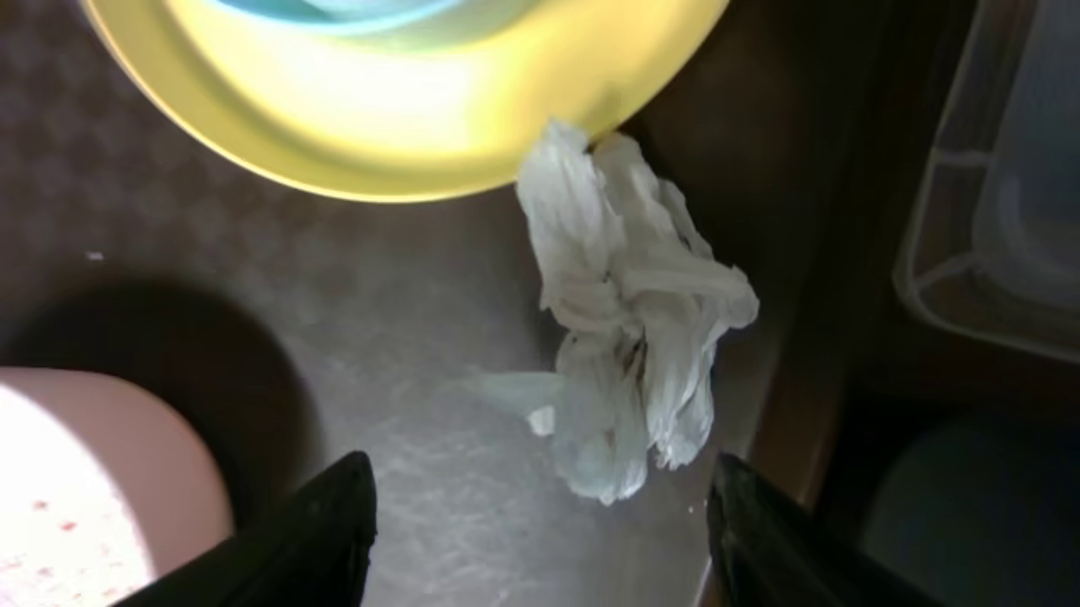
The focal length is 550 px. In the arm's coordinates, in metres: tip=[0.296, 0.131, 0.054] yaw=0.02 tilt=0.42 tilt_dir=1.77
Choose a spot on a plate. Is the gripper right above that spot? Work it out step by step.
Plate: pixel (361, 123)
Spot straight below the gripper: (545, 452)
Gap right in the picture ≈ -0.054 m
Gap up in the picture ≈ 0.085 m
Picture right, in the arm's axes = (cos(yaw), sin(yaw)) = (cos(0.02), sin(0.02)) = (1.000, 0.020)
Picture up, in the arm's axes = (-sin(yaw), cos(yaw)) = (-0.020, 1.000)
Move = gap right × picture right + gap up × picture up = -0.054 × (1.000, 0.020) + 0.085 × (-0.020, 1.000) = (-0.056, 0.084) m
New position = tip + move = (0.296, 0.131) + (-0.056, 0.084) = (0.240, 0.215) m
Length of the move = √((-0.056)² + 0.084²) = 0.101 m
Lined up (within 0.02 m)? 0.101 ≥ 0.02, so no
